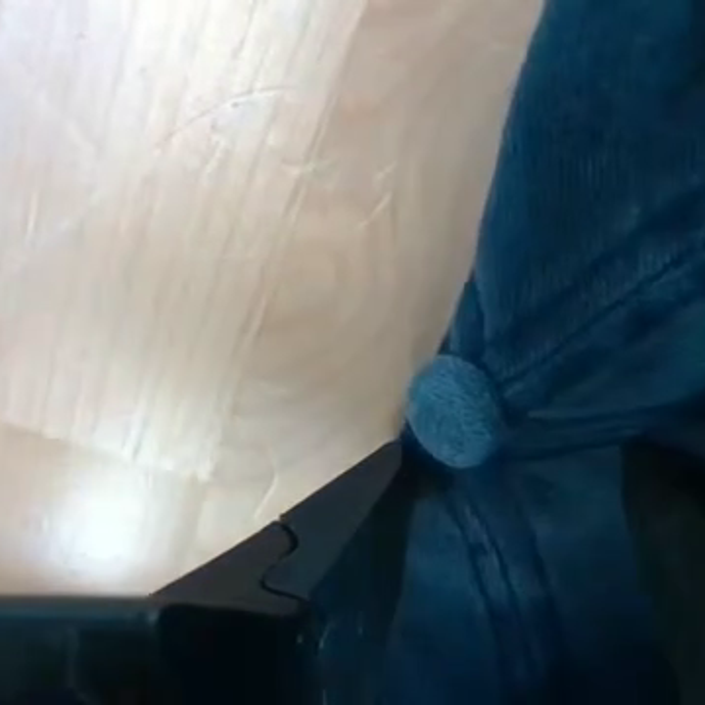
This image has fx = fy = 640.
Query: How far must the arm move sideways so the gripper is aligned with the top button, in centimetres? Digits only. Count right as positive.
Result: -0.8
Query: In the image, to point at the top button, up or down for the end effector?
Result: up
